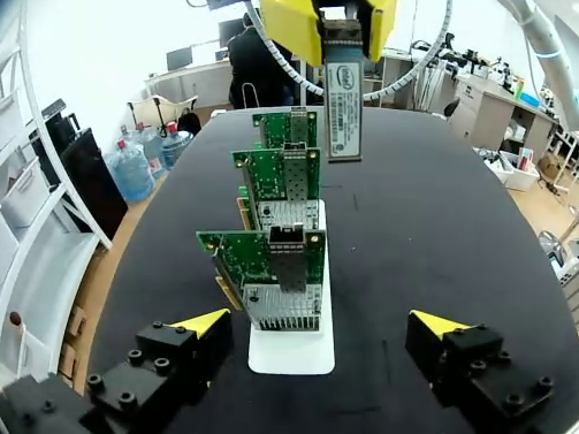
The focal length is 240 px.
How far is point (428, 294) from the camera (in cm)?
25.0
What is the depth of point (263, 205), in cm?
19.3
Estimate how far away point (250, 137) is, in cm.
49.3
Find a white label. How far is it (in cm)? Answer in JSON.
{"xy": [344, 75], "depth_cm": 7.0}
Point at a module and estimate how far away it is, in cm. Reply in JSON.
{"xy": [280, 176], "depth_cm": 17.9}
